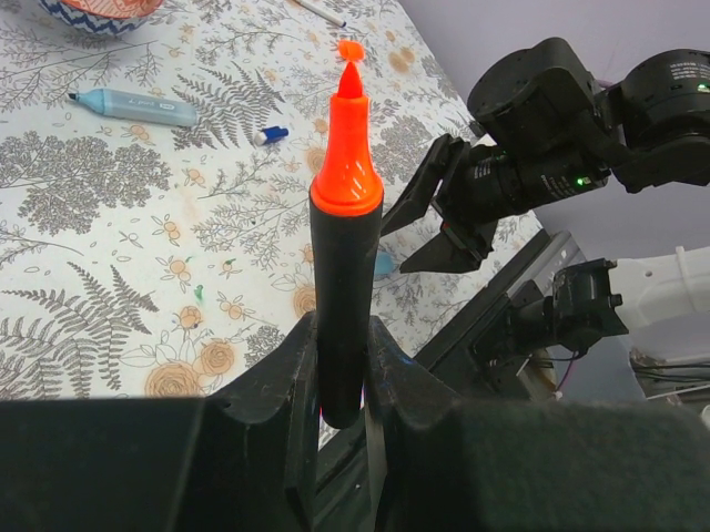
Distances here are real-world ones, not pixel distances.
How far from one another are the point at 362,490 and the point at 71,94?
418 millimetres

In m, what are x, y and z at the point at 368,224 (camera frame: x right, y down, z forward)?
(0.005, -0.010, 0.093)

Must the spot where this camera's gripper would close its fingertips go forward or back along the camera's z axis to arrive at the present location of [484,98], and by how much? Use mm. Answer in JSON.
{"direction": "forward", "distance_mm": 158}

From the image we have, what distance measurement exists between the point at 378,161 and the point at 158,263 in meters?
0.310

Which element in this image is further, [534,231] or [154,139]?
[534,231]

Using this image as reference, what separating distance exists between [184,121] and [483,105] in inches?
10.56

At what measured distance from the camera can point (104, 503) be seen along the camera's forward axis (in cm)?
2.9

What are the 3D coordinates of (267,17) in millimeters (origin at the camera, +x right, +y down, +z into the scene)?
(-97, -314, 534)

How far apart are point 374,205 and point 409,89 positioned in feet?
2.068

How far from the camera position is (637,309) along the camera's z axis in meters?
0.439

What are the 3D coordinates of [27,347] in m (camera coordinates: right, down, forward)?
(-0.211, 0.051, 0.284)

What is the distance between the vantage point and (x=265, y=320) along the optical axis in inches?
15.28

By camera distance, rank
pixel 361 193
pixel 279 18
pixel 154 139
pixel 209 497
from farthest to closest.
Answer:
1. pixel 279 18
2. pixel 154 139
3. pixel 361 193
4. pixel 209 497

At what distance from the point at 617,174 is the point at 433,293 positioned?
0.259 m

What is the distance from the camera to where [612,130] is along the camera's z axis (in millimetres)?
298

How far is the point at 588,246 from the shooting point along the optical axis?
76.3 centimetres

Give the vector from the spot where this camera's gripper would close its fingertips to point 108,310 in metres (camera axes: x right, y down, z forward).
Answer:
(-0.175, 0.012, 0.170)

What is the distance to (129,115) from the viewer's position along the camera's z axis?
37.7 centimetres

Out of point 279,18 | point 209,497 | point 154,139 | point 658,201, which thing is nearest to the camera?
point 209,497

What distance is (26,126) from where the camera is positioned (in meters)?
0.332

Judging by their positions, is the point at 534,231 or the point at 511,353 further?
the point at 534,231

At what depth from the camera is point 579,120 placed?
293 mm

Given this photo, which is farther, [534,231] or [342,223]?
[534,231]

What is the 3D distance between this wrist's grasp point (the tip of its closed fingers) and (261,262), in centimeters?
27.1

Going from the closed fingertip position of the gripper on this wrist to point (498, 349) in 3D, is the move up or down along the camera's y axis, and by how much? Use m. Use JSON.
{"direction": "down", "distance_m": 0.083}

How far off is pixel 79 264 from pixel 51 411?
1.099 feet

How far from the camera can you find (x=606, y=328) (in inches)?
18.01
